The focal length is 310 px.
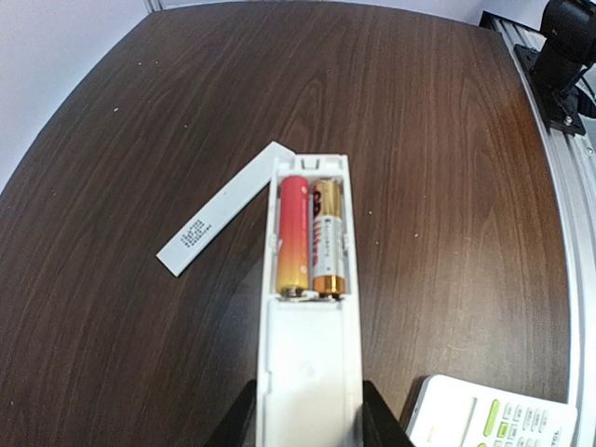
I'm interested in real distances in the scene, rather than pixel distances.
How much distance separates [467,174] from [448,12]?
42.3 centimetres

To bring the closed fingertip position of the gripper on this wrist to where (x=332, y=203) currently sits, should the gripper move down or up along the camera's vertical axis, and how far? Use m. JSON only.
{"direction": "up", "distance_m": 0.063}

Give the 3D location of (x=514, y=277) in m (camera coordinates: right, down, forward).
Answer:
(0.173, 0.038, 0.220)

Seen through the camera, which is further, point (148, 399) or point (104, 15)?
point (104, 15)

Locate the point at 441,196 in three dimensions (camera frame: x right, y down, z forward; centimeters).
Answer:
(12.0, -3.2, 25.8)

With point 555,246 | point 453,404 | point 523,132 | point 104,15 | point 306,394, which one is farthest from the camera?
point 104,15

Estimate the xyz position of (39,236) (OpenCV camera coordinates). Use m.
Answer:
(-0.304, 0.005, 0.268)

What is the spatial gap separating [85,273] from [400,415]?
0.29 meters

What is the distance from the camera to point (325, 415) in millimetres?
73

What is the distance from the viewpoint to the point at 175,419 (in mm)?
187

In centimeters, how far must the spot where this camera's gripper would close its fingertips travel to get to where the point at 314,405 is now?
2.0

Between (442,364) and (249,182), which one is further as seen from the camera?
(249,182)

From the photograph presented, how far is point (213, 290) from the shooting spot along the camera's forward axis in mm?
232

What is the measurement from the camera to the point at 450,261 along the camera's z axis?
231mm

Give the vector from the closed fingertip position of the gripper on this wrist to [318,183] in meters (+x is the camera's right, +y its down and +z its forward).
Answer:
(0.004, -0.071, 0.021)

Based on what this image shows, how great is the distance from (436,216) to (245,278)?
0.17m

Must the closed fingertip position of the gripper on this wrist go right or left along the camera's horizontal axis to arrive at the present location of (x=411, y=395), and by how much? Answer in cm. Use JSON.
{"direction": "right", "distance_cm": 7.1}

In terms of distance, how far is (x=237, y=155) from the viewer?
11.47 inches

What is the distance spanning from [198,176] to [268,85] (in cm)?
14.5

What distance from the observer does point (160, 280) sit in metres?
0.24

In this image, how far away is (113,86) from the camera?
0.38 m

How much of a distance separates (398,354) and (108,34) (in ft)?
2.28

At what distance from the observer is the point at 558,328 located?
19.6cm

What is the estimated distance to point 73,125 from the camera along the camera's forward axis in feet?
1.15

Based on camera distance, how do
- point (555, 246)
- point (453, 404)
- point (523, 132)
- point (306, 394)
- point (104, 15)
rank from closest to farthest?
point (306, 394) → point (453, 404) → point (555, 246) → point (523, 132) → point (104, 15)

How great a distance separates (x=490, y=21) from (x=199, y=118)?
56.6cm

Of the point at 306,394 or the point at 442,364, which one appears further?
the point at 442,364
